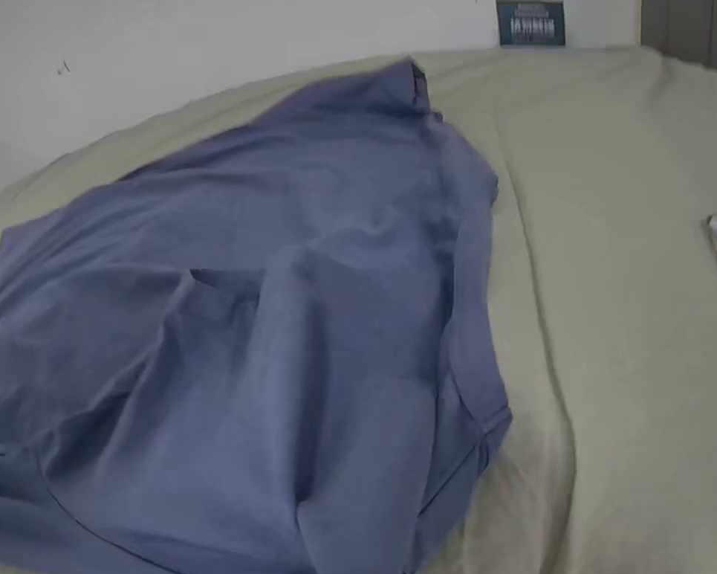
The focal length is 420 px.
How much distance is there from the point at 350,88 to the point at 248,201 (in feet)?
0.595

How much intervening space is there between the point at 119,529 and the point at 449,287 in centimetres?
20.2

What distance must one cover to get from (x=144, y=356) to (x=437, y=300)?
0.169 meters

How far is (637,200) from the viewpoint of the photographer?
0.271 metres

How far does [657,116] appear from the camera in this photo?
1.274 feet

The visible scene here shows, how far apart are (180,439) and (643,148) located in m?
0.435

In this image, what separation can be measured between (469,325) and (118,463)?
0.185 m

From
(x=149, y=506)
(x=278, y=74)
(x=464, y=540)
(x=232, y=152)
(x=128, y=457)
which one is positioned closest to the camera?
(x=464, y=540)

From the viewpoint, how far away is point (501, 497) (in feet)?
0.443

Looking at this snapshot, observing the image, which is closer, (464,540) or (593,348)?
(464,540)

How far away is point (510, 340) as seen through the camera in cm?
19.2

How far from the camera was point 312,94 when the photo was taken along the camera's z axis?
436 millimetres

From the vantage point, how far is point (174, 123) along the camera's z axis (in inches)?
29.85

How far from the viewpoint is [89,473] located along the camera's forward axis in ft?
0.562

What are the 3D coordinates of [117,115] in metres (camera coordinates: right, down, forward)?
(-0.723, -0.571, 1.130)

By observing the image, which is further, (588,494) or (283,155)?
(283,155)

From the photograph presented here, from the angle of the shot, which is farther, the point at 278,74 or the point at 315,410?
the point at 278,74

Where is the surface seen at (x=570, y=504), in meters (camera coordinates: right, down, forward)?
(0.079, 0.076, 0.127)

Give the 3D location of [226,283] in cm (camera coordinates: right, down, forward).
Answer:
(-8.4, -0.5, 26.5)

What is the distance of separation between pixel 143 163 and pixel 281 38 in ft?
2.194

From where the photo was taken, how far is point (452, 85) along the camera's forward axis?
53.4cm

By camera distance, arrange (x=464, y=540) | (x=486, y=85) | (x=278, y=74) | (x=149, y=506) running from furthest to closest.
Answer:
1. (x=278, y=74)
2. (x=486, y=85)
3. (x=149, y=506)
4. (x=464, y=540)

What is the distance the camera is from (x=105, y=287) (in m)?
0.293
